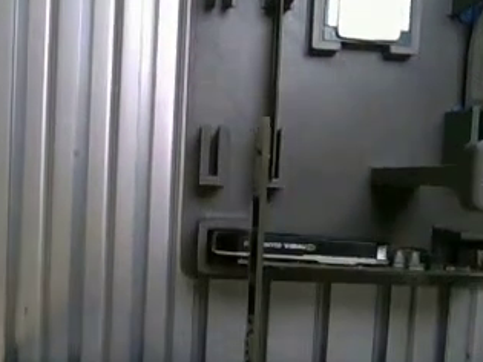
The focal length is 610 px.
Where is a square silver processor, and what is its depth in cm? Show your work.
Pixel: (368, 6)
Edges: (327, 2), (411, 6)
Span in pixels = √((411 − 327)² + (6 − 2)²) = 84 px
Physical span ≈ 5.1 cm
Depth = focal length × physical span / span in pixels = 610 × 5.1 / 84 = 37.0 cm
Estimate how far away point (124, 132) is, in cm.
37.8
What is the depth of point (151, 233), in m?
0.38
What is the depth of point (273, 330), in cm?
39.1
